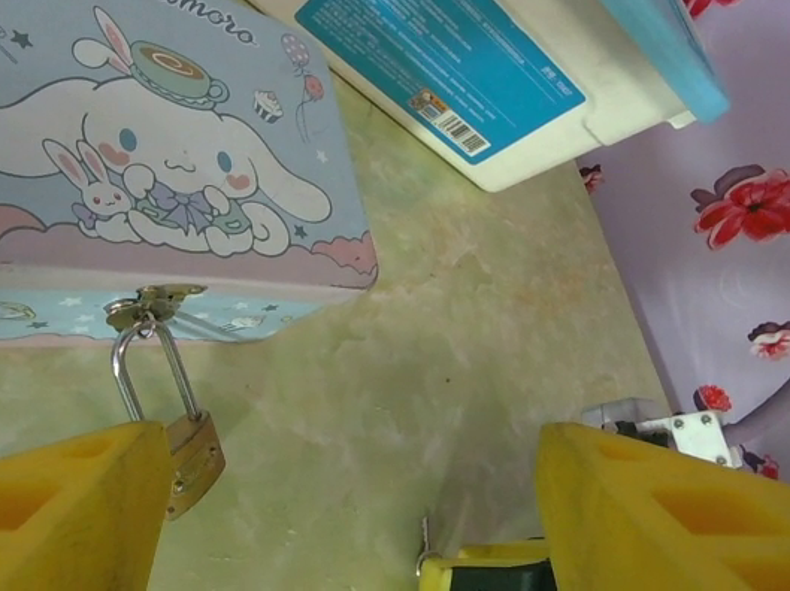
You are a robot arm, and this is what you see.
Taking leftward in the camera view as positive, is the sideways position of the tiny brass padlock @ 193,449 minus that of the gripper negative or positive?
Positive
Where would the pale blue cartoon tin @ 91,129 land, bottom or top, once the image is given a quarter-turn counterclockwise?
Bottom
